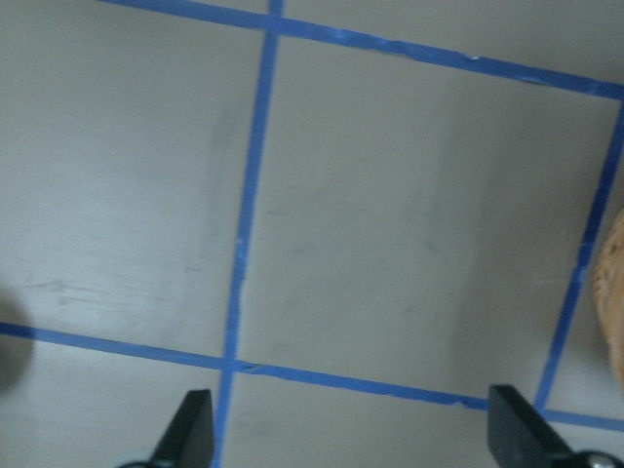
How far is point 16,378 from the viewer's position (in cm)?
33.9

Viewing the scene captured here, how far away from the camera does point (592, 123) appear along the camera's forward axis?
29.6 cm

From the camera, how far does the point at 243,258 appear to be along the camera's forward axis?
31.7cm

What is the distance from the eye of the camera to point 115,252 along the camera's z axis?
31.6 cm

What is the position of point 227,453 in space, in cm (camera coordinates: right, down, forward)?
(-6.7, 17.1, 35.3)

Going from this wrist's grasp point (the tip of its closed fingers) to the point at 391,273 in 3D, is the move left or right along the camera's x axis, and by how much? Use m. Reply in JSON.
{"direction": "right", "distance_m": 0.043}

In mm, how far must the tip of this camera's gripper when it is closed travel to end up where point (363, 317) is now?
169

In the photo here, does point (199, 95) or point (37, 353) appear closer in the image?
point (199, 95)

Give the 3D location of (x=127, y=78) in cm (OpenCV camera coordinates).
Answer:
(-12.0, -10.0, 29.0)

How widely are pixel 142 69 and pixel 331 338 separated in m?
0.222

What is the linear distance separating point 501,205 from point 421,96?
9.2cm

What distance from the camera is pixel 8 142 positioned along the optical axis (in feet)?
0.983

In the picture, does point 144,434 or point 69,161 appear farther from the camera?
point 144,434

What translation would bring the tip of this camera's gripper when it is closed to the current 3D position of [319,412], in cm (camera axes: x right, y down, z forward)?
(-0.8, 7.8, 18.4)

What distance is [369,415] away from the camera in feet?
1.132

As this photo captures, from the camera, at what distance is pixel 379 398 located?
1.120 ft

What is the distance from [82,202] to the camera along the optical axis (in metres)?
0.308

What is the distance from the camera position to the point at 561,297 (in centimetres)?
32.3

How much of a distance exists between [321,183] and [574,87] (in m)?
0.175

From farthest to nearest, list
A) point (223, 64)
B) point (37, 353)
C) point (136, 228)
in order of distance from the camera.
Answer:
1. point (37, 353)
2. point (136, 228)
3. point (223, 64)

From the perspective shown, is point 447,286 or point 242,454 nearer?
point 447,286

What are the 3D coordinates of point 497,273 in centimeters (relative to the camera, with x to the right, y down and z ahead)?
(12.9, 2.8, 31.9)

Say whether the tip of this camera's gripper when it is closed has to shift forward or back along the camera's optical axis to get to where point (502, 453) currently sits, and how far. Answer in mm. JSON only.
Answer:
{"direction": "back", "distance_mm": 27}

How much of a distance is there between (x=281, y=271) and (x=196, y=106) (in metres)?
0.124

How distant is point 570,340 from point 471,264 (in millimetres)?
97

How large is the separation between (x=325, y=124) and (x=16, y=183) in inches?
8.37

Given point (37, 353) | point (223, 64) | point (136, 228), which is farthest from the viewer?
point (37, 353)
